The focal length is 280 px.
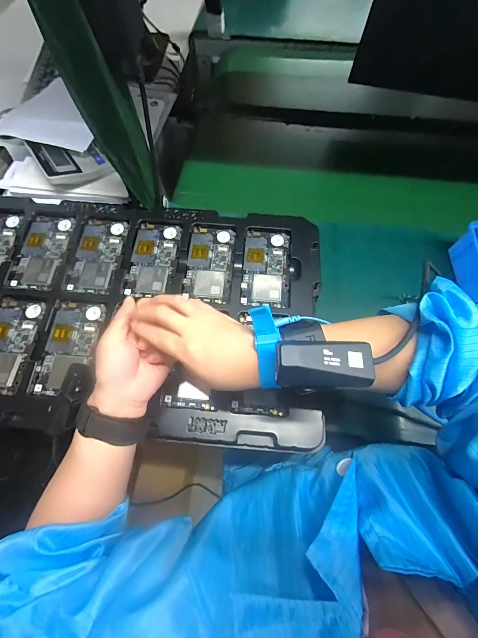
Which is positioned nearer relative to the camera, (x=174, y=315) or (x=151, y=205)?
(x=174, y=315)

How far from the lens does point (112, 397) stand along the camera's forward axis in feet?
0.875

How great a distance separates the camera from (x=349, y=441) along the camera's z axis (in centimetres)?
39.4

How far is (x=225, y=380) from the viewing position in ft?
0.800

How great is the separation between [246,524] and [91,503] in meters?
0.144

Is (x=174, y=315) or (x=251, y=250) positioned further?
(x=251, y=250)

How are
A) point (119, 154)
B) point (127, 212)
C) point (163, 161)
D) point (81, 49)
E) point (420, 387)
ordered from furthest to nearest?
point (163, 161) → point (127, 212) → point (119, 154) → point (81, 49) → point (420, 387)

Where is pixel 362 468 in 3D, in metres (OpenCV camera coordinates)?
(0.112, 0.136, 0.254)

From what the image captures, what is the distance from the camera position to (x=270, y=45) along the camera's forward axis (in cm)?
74.6

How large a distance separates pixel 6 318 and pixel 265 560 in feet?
1.363

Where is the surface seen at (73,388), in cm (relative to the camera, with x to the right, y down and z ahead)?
(-16.7, 7.0, 28.2)

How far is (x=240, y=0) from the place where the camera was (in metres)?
0.830

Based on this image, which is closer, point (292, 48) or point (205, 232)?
point (205, 232)

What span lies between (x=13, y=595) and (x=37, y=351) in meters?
0.243

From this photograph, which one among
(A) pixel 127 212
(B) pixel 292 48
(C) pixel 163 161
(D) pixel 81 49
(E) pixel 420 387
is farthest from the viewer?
(B) pixel 292 48

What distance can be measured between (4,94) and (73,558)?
0.998m

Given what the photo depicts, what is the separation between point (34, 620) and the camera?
20.2 cm

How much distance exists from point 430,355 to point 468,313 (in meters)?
0.039

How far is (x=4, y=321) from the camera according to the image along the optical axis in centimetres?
37.7

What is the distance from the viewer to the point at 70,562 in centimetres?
23.9

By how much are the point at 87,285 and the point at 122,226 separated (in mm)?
108

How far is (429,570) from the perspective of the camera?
0.161 metres

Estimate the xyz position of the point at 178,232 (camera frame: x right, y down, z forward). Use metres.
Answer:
(-0.092, -0.132, 0.430)
